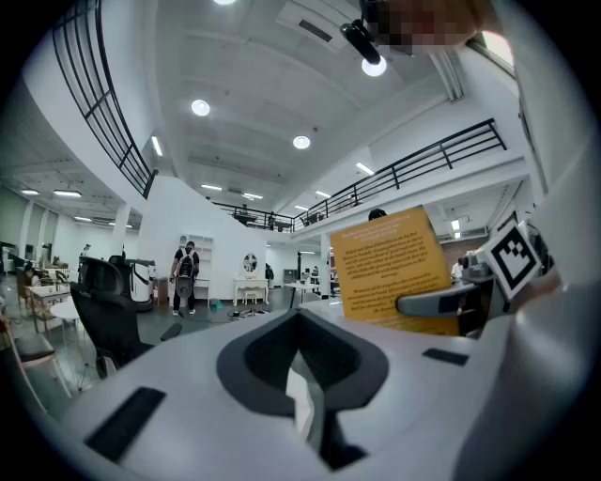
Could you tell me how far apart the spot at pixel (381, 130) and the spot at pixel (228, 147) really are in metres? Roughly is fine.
5.7
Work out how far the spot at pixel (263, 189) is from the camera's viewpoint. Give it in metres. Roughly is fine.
8.0
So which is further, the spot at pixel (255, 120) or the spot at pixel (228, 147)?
spot at pixel (228, 147)
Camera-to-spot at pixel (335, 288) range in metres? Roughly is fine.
4.3
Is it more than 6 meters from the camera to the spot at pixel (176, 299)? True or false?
false
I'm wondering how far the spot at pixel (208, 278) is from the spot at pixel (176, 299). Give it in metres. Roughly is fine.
1.1
